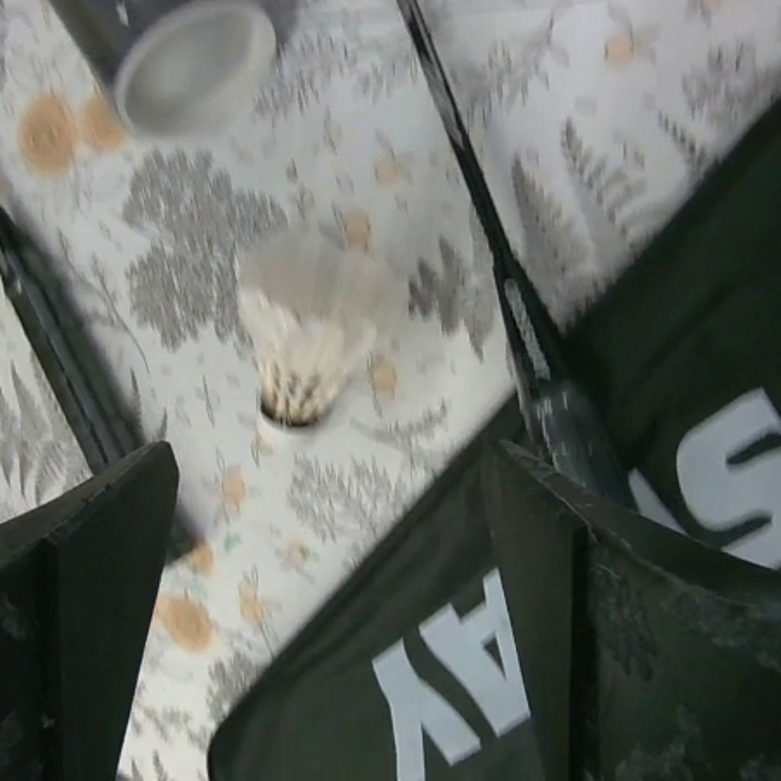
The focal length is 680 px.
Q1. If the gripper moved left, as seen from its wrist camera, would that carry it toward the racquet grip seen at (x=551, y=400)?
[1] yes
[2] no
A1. [2]

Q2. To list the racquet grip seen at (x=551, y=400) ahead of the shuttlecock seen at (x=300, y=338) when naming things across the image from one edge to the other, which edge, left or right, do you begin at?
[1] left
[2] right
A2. [2]

